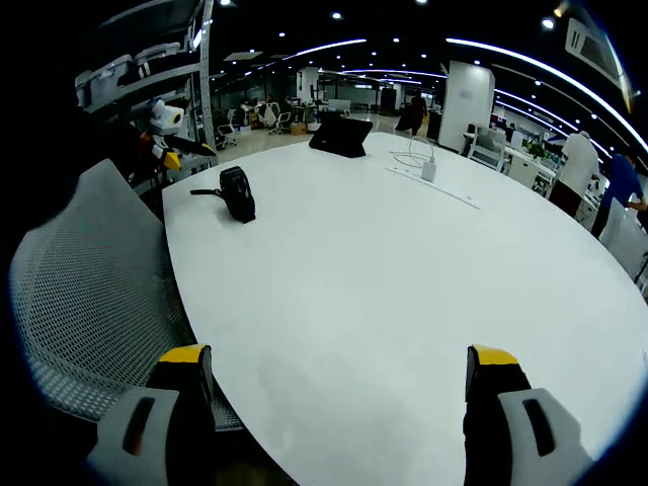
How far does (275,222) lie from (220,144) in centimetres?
433.9

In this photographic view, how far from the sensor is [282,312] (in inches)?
9.04

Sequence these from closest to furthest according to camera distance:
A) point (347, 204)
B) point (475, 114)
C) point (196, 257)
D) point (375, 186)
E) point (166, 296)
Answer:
point (166, 296), point (196, 257), point (347, 204), point (375, 186), point (475, 114)

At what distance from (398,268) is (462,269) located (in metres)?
0.107

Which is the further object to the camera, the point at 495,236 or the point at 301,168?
the point at 301,168

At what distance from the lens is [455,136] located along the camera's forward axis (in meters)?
4.271

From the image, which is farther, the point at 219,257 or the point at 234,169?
the point at 234,169

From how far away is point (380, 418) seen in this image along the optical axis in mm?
142

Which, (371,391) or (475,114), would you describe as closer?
(371,391)

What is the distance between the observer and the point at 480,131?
2.136m

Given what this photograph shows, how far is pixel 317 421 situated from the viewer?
141 millimetres

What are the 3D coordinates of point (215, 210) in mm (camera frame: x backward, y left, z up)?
(-402, 247, 81)

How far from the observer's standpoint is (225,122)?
342.2cm

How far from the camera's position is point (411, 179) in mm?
539

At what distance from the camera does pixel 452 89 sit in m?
3.632

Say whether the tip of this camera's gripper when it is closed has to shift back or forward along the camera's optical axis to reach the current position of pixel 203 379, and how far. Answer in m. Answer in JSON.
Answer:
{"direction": "back", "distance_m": 0.054}

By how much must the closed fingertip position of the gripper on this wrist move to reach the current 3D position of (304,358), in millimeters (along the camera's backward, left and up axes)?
(-63, 31, -46)

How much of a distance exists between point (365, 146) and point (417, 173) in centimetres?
31.4

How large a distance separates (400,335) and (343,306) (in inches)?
2.84

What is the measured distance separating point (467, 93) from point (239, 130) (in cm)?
588.7

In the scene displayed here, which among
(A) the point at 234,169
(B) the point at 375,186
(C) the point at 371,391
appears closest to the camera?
(C) the point at 371,391

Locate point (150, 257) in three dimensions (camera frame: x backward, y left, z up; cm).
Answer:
(-25.4, 29.3, -1.5)

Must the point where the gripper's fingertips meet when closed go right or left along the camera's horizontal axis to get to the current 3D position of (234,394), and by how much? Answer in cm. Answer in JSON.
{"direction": "left", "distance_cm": 9.6}

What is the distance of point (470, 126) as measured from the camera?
386.8 cm

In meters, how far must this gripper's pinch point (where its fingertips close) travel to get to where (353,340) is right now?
0.089

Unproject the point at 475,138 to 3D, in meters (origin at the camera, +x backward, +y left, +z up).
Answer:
(-2.256, -2.035, 1.564)

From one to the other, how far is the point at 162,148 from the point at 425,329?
1.748 feet
